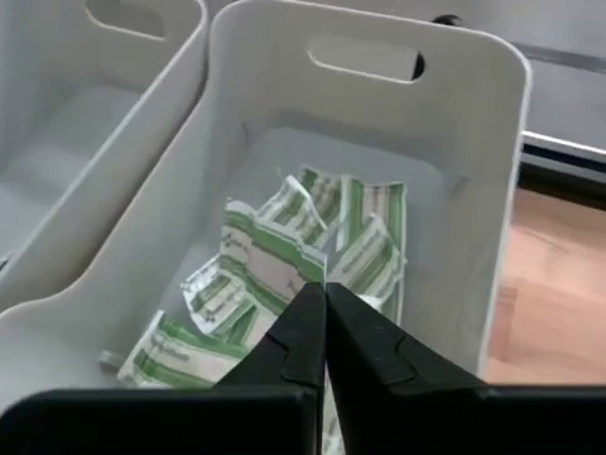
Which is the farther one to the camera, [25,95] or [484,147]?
[25,95]

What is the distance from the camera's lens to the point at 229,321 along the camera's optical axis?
191 millimetres

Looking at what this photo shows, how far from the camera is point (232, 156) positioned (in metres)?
0.233

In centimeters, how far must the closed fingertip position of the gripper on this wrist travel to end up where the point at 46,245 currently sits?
9.9

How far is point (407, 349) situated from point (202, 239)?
0.164 meters

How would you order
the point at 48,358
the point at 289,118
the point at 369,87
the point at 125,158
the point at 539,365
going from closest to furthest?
the point at 48,358, the point at 125,158, the point at 539,365, the point at 369,87, the point at 289,118

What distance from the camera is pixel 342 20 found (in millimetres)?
187

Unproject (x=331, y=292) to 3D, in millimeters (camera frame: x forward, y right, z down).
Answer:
(99, 7, 16)

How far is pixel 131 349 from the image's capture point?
0.616 ft

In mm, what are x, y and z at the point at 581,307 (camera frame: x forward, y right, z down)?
(192, 128, 37)

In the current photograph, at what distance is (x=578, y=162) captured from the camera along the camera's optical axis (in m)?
0.215

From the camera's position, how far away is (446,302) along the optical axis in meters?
0.181

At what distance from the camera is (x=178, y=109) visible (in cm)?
18.1

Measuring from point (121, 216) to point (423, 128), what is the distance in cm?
15.3

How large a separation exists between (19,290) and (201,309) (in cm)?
7.9

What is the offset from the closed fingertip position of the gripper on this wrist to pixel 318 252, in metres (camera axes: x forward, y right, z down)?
(0.092, 0.001, -0.007)

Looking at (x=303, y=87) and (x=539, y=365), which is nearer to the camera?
(x=539, y=365)

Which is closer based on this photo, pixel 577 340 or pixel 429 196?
pixel 577 340

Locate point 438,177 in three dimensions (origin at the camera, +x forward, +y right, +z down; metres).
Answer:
(0.223, 0.073, -0.027)

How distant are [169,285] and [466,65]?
174 millimetres

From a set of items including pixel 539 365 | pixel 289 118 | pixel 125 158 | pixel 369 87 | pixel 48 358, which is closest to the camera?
pixel 48 358

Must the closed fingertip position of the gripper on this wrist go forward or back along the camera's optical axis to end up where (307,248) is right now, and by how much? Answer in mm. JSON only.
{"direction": "forward", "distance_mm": 89}

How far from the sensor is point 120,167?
0.520ft

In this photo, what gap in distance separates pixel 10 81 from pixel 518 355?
0.310m

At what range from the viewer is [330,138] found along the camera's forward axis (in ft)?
0.791

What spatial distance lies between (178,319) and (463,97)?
0.170 meters

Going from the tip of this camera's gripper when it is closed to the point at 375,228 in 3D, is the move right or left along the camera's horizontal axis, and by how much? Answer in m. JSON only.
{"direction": "right", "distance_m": 0.030}
